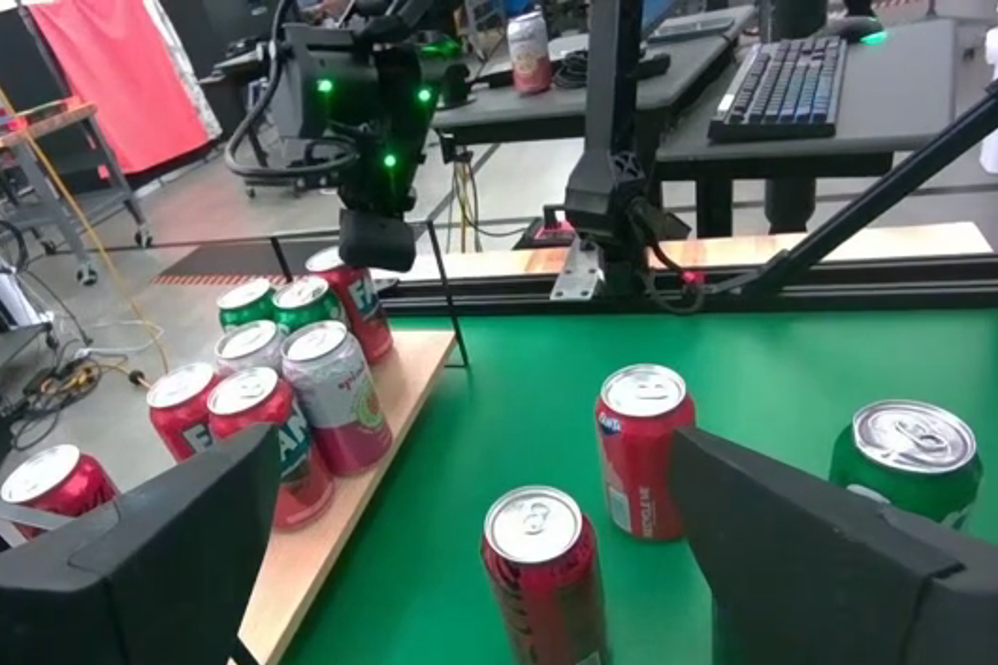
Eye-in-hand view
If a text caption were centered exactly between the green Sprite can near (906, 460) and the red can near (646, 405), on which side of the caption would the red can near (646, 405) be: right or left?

Left

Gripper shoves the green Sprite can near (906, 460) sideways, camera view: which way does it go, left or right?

Right

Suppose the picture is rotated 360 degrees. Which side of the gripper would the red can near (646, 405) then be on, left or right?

Right

